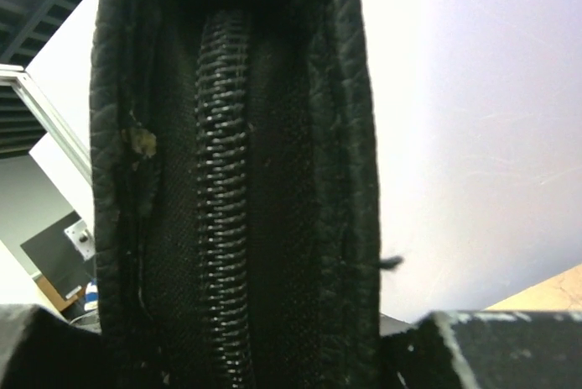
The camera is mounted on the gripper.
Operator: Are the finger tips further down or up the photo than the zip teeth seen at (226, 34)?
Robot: Down
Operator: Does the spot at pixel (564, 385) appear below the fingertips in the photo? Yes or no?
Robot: Yes
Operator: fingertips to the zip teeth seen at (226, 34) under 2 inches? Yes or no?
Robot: No
